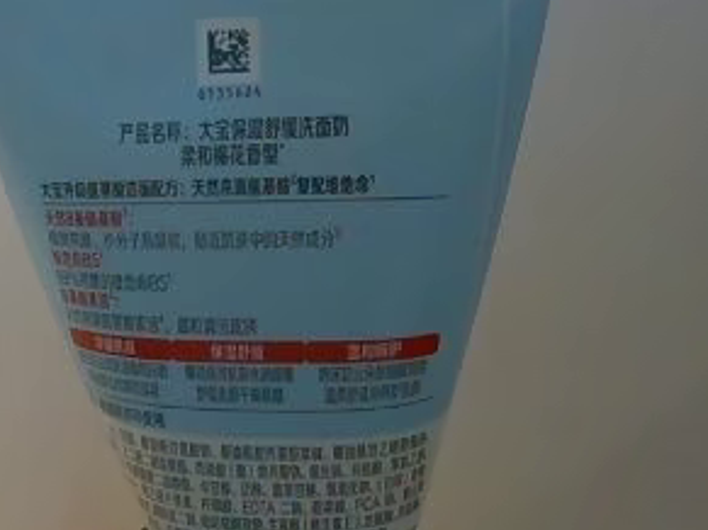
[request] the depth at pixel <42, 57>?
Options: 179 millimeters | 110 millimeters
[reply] 110 millimeters
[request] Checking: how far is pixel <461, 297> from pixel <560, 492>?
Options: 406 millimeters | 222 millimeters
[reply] 406 millimeters
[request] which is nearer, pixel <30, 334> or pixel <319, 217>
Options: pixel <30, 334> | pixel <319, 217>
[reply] pixel <319, 217>
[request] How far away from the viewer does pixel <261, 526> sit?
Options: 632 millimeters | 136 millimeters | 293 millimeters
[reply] 136 millimeters
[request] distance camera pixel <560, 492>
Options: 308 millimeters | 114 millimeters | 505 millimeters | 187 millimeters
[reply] 505 millimeters
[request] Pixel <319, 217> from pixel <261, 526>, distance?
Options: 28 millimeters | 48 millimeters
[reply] 48 millimeters
